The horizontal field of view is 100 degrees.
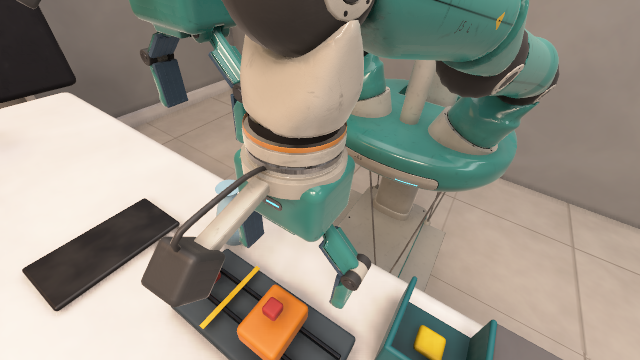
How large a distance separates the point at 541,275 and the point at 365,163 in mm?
1192

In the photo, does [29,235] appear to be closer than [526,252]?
Yes

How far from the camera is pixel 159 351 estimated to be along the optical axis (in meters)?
0.29

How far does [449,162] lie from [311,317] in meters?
0.47

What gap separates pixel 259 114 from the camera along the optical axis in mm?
142

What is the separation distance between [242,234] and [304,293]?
0.13 meters

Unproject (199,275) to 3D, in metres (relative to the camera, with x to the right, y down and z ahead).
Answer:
(-0.054, 0.042, 0.120)

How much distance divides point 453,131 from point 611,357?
3.861 feet

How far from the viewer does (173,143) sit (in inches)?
73.28

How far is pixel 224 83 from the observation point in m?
2.50

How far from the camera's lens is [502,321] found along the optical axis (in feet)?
3.58

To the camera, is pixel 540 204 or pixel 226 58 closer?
pixel 226 58

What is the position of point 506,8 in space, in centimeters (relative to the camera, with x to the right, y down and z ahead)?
(13.3, -12.2, 19.3)

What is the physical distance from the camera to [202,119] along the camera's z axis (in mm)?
2132

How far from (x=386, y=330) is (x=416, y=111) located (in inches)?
21.29

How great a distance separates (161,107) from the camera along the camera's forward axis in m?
2.09

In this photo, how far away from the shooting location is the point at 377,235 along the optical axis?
110.3cm

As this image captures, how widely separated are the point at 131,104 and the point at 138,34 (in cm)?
47.5

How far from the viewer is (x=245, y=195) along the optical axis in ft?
0.49

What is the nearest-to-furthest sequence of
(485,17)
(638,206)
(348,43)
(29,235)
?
(348,43) < (485,17) < (29,235) < (638,206)

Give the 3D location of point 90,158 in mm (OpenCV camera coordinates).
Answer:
(-437, -41, 516)

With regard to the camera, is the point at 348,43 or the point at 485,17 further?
the point at 485,17

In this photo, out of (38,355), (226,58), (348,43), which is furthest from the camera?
(38,355)
